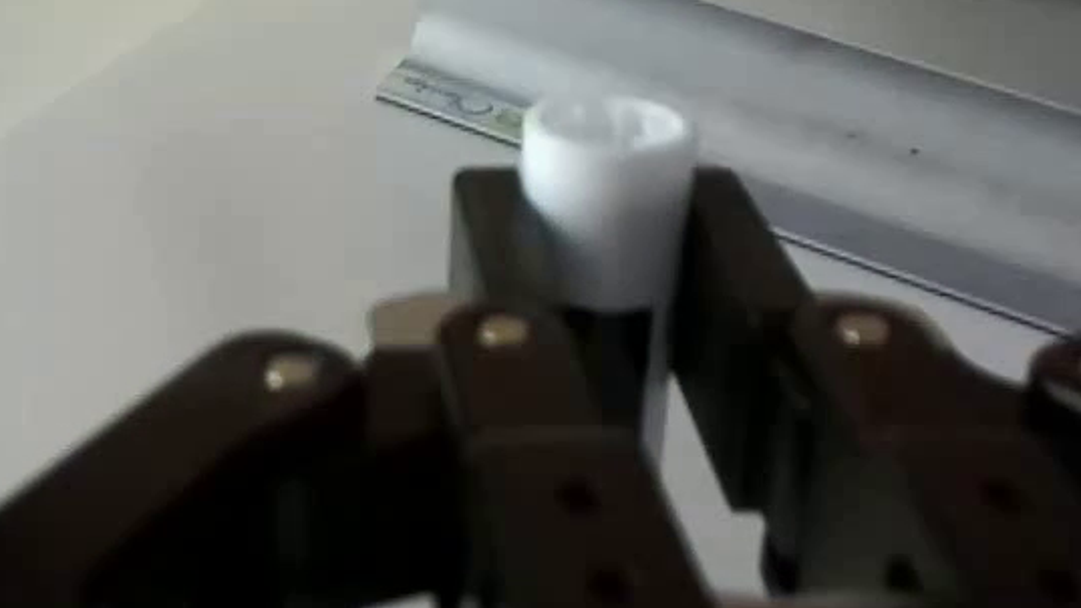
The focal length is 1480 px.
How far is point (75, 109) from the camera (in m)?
0.476
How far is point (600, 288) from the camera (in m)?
0.157
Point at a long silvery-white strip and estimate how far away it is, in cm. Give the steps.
Pixel: (1067, 220)
Edges: (893, 273), (952, 76)
Size in the image = sqrt((952 - 893)**2 + (273 - 76)**2) = 206 px
Physical size ~ 6.2 cm
Depth = focal length * physical size / size in the image = 1480 * 6.2 / 206 = 44.5 cm
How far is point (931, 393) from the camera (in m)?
0.118
